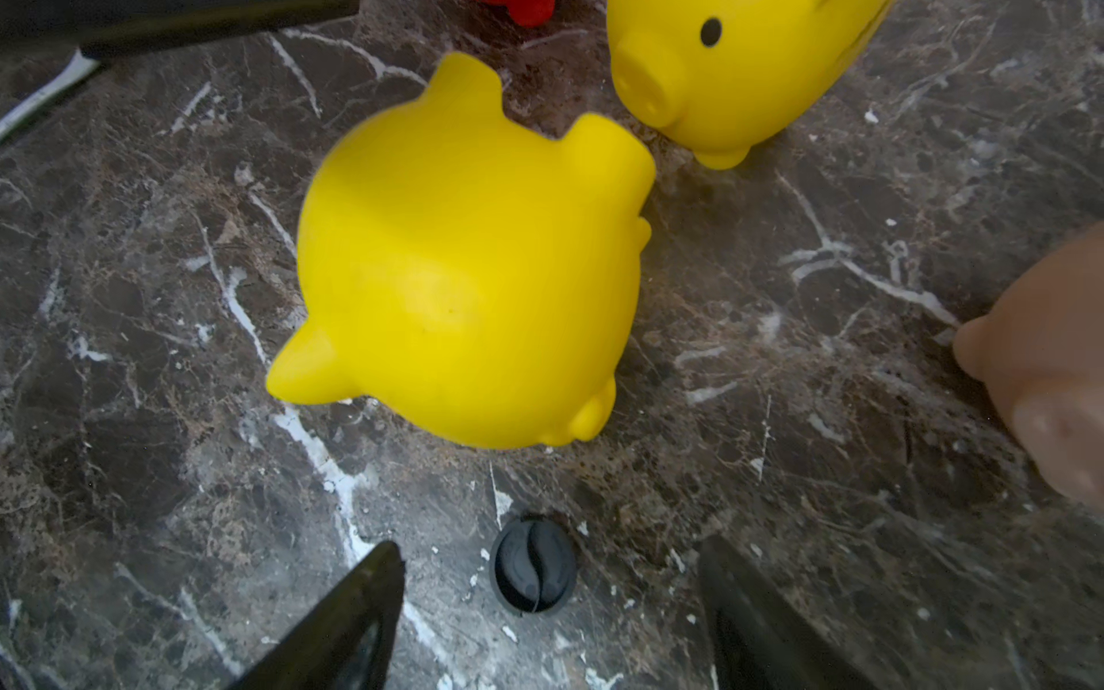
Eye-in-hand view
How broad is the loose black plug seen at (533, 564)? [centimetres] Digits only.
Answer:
3.7
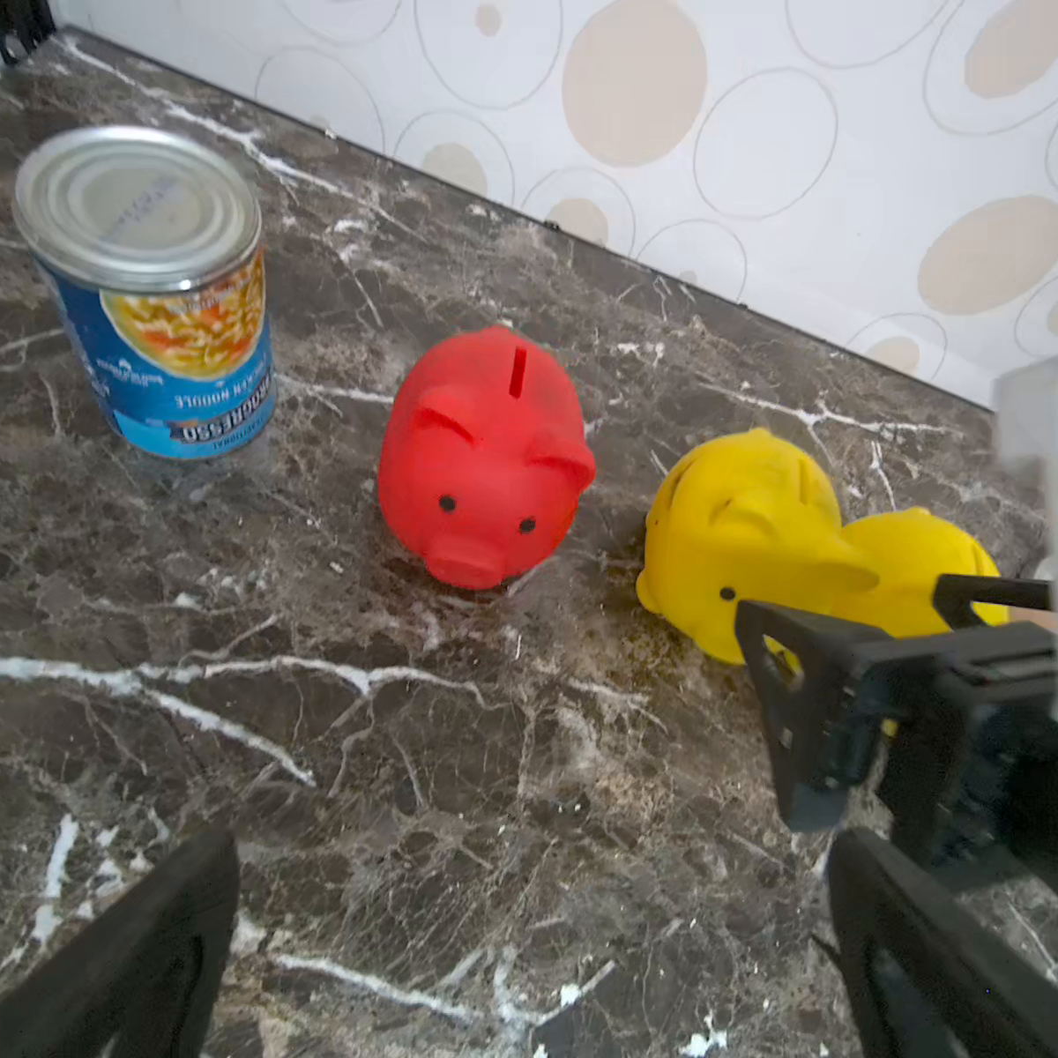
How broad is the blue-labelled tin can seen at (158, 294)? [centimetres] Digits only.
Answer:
8.5
